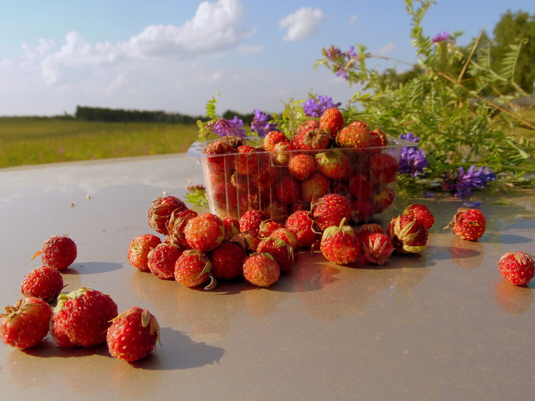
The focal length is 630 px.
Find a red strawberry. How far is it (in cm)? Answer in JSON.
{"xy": [82, 318], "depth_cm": 18.4}
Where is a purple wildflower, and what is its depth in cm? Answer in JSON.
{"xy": [467, 180], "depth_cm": 33.5}
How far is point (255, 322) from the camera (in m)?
0.197
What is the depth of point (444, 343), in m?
0.184
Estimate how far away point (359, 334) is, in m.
0.189
